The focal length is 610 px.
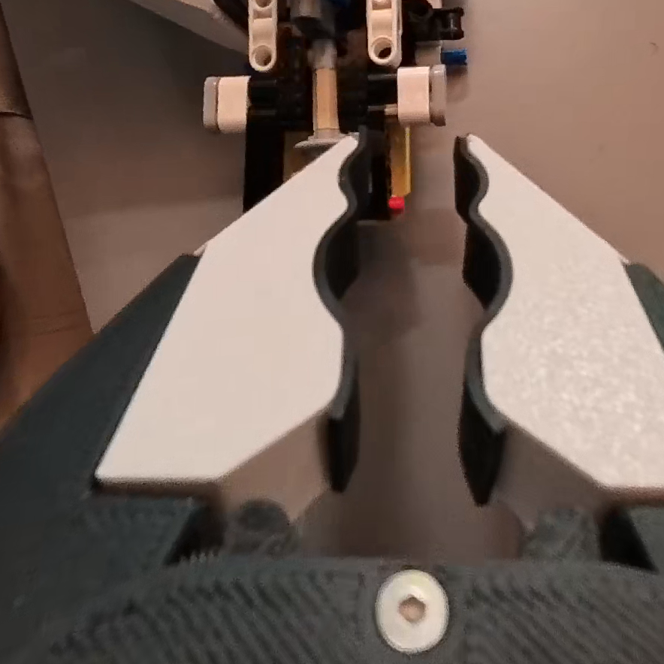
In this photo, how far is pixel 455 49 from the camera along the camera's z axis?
0.172 meters

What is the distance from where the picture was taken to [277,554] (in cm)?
6.5

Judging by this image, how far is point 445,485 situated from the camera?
0.579ft

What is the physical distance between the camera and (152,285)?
9.4 centimetres

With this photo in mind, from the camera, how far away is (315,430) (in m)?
0.074

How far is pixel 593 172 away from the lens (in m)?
0.163
